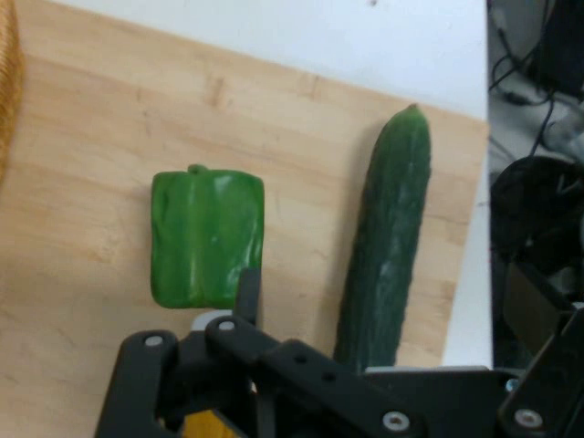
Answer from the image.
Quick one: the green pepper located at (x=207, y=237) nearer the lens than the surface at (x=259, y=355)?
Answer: no
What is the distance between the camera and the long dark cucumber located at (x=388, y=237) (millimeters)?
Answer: Approximately 319 mm.
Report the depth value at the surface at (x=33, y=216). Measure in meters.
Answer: About 0.352 m.
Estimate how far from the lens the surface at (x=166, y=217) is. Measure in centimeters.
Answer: Somewhere near 29.6 cm.
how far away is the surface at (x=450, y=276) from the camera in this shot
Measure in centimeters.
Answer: About 35.5 cm.
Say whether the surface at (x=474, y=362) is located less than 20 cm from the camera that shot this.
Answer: no
